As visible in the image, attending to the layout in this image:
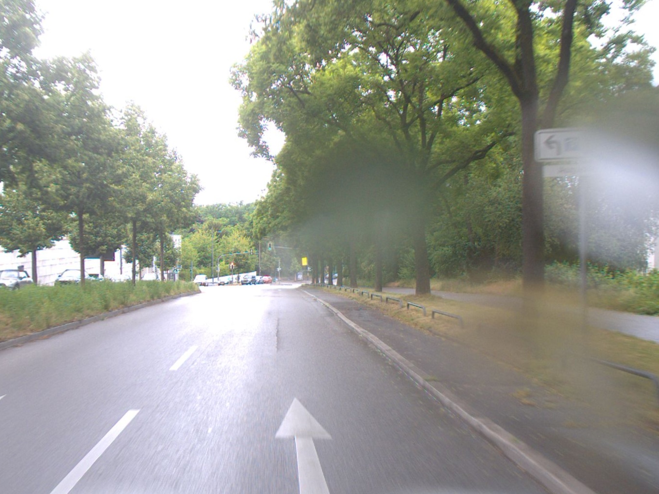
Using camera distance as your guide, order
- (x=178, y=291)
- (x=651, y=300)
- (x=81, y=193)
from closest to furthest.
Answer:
(x=651, y=300) < (x=81, y=193) < (x=178, y=291)

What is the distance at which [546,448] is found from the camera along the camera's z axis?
6057 millimetres

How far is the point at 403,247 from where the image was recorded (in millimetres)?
60341

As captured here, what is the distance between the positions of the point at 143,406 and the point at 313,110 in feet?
56.4

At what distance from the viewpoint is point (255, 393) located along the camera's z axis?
889 centimetres

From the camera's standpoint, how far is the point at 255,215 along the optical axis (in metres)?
71.9

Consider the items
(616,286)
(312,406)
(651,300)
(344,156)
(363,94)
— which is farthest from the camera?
(363,94)

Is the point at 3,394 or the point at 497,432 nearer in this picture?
the point at 497,432

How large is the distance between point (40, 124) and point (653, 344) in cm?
1185

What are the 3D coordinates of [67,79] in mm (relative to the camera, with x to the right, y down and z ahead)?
(-5367, -3284, 15767)

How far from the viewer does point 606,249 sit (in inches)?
1274

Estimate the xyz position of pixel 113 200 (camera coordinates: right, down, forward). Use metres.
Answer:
(-7.14, -1.47, 25.46)

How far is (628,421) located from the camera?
721 cm

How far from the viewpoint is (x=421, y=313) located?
19.5 metres

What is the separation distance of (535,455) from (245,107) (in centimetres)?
1886

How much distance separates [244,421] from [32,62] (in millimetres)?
11473

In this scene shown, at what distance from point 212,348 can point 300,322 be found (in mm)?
6359

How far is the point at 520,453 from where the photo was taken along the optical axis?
609 cm

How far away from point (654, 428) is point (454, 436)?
1667 mm

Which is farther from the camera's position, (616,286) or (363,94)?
(363,94)

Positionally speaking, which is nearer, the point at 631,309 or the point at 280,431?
the point at 280,431

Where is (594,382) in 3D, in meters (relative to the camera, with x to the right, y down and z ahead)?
(2.91, 1.43, 8.78)

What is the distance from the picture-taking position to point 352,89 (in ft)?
81.3
